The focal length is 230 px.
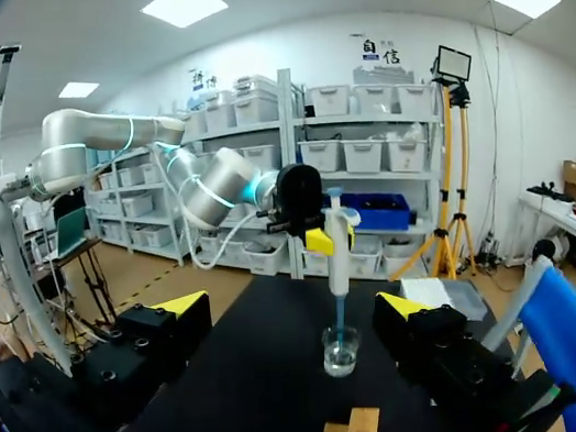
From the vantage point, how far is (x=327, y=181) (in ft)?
7.399

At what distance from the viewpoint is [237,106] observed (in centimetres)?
176.3

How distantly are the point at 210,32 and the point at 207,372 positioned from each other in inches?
113.83

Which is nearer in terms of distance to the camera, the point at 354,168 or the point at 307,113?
the point at 354,168

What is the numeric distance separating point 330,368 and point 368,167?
1420mm

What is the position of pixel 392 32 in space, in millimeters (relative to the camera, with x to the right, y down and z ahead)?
(1021, -1809, 1572)

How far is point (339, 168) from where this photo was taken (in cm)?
170.7

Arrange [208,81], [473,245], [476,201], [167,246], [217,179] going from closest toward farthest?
[217,179], [476,201], [473,245], [208,81], [167,246]

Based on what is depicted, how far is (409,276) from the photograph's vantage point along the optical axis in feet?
5.569

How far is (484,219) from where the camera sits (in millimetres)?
1770

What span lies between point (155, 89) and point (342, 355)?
143.27 inches

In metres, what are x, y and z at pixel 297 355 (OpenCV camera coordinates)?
(0.017, 0.277, 0.400)

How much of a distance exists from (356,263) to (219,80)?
2.409 metres

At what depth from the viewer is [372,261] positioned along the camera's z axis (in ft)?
5.609

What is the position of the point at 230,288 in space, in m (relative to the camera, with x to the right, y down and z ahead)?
(-0.522, 0.653, 1.979)

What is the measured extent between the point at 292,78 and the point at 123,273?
9.635 feet

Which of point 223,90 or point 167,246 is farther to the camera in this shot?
point 167,246

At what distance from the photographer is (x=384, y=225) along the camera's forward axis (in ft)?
5.197

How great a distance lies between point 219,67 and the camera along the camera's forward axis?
2224 mm

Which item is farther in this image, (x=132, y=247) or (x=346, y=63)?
(x=132, y=247)

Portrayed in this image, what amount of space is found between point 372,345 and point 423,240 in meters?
1.910

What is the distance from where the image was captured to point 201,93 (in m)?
2.378

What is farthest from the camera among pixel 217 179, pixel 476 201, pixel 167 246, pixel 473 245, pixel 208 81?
pixel 167 246
